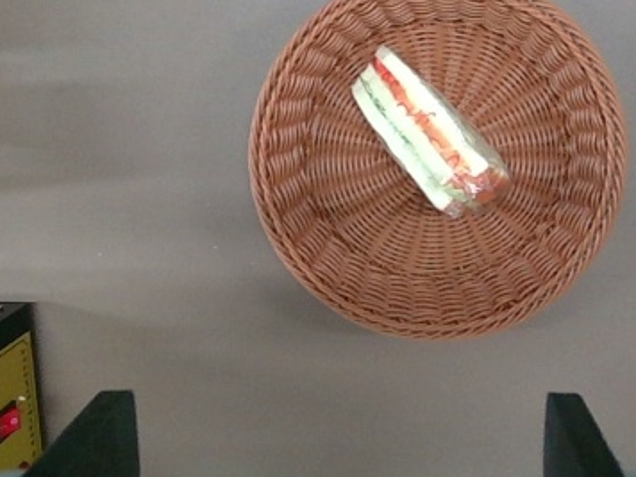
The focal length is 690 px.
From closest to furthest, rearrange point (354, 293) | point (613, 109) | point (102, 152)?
point (613, 109) < point (354, 293) < point (102, 152)

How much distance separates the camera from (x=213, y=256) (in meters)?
0.63

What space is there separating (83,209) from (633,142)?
47.8 cm

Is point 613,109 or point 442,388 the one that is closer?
point 613,109

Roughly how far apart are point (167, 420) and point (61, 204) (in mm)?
218

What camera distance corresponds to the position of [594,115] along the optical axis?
0.51m

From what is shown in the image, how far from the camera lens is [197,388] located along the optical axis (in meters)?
0.66

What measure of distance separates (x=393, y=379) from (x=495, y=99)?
26.7 centimetres

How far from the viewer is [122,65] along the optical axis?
1.952ft

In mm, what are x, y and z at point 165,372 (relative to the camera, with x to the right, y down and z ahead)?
(-136, 120, 660)

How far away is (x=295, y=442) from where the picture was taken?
66.1 centimetres

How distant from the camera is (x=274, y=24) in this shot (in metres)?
0.57

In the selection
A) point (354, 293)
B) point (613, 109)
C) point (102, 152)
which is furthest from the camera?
point (102, 152)

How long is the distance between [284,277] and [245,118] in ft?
0.47

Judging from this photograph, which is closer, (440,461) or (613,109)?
(613,109)

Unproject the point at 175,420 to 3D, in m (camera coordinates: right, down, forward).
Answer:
(-0.128, 0.166, 0.671)

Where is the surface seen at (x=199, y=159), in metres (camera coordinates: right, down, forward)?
(-0.100, -0.068, 0.607)

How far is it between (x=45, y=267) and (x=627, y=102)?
0.53m

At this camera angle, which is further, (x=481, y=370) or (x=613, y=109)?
(x=481, y=370)

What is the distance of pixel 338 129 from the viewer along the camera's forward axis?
22.53 inches

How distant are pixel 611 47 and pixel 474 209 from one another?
6.94 inches

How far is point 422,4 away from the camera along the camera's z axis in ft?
1.69

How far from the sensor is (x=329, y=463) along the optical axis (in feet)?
2.17
